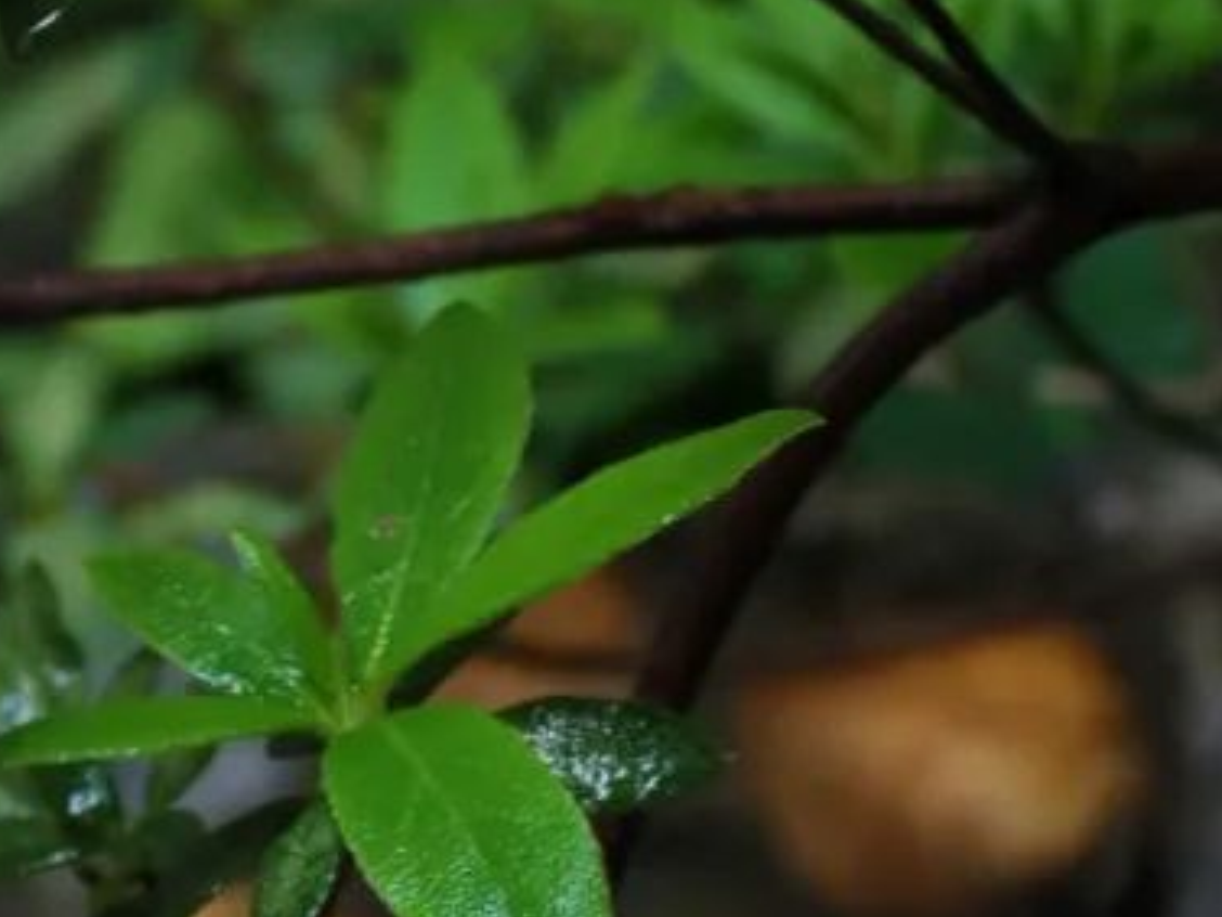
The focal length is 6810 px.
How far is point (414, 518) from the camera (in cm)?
58.0
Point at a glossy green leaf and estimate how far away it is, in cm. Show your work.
Location: (424, 482)
Edge pixels: (362, 677), (482, 310)
Apparent span = √((482 − 362)² + (677 − 310)²) = 386 px
True span ≈ 3.3 cm
Distance = focal length × true span / apparent span = 6810 × 3.3 / 386 = 58.2 cm
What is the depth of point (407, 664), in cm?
57.4
